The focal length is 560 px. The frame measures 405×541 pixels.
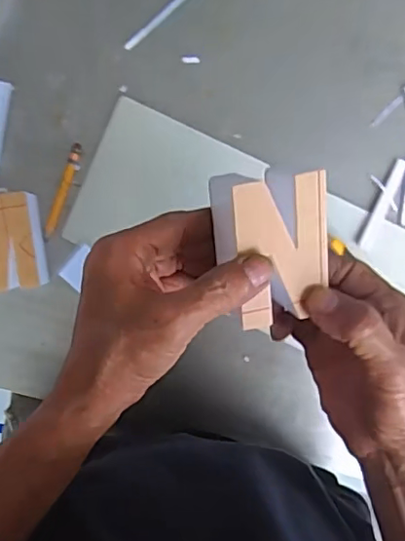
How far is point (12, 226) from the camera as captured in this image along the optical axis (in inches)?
18.62

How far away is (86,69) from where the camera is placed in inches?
20.02

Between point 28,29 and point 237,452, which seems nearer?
point 237,452

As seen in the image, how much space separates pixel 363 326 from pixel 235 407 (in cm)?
25.7

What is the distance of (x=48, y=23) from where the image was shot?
0.510 metres

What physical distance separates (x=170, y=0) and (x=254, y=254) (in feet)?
1.015

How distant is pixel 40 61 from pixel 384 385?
15.71 inches

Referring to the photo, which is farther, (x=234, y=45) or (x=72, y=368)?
(x=234, y=45)

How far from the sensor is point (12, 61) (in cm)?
50.8

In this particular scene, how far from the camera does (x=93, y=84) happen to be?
0.508m

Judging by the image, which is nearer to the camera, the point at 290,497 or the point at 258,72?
the point at 290,497

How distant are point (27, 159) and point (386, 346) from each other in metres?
0.355

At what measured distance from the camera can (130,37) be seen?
0.511m

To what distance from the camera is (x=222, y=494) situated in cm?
34.3

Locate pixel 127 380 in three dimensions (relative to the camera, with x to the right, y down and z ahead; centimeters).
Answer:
(-4.0, 5.9, 29.0)

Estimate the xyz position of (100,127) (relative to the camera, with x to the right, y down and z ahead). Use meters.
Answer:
(-0.093, -0.128, 0.513)

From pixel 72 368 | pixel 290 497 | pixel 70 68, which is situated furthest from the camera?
pixel 70 68

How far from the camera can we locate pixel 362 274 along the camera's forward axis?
0.371 meters

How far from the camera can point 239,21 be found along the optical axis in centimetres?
52.0

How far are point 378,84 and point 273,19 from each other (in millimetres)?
109

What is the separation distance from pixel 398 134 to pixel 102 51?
0.273 metres

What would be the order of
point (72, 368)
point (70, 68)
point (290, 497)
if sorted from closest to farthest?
point (72, 368), point (290, 497), point (70, 68)

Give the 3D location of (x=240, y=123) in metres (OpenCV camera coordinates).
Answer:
(0.032, -0.131, 0.528)
